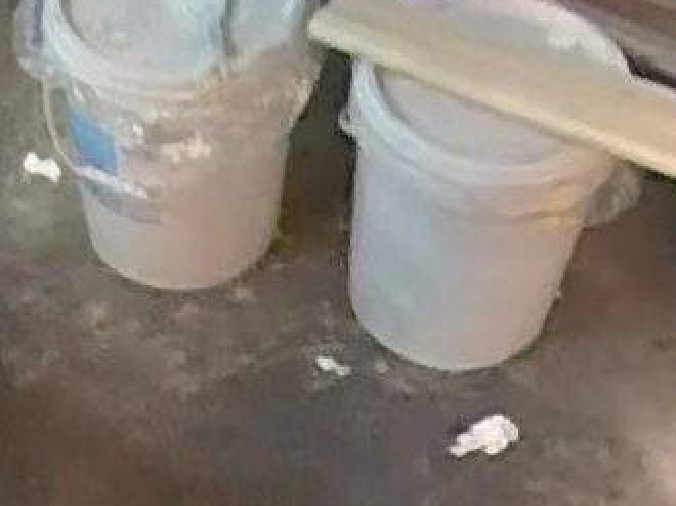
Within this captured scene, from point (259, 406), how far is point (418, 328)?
0.204 m

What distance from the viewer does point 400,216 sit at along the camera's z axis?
1.337m

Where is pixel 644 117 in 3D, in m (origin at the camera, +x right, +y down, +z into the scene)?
(0.306, -0.135, 1.343)

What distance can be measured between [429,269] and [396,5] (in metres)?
0.286

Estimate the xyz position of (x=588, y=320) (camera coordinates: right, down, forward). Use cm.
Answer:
(29.8, 8.1, 158.9)

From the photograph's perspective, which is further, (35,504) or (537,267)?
(537,267)

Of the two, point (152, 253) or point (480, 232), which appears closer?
point (480, 232)

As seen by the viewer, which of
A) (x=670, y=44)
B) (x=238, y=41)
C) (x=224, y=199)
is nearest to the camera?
(x=238, y=41)

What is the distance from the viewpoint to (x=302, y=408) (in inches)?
60.11

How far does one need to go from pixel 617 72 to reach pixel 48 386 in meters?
0.708

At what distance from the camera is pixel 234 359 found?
1531 millimetres

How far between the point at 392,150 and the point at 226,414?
36.8cm

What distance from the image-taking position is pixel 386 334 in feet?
5.088

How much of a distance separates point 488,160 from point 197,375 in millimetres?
423

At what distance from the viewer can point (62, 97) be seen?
147.2cm

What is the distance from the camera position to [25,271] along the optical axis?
1527 mm

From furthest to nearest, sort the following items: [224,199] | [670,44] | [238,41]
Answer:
[670,44] → [224,199] → [238,41]

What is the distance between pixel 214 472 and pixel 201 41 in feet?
1.554

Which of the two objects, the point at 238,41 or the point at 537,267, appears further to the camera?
the point at 537,267

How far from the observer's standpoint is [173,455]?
56.32 inches

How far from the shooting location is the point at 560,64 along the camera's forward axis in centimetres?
143.7

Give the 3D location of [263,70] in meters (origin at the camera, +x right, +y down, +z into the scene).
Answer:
(-0.076, -0.185, 1.333)

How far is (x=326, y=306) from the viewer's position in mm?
1605
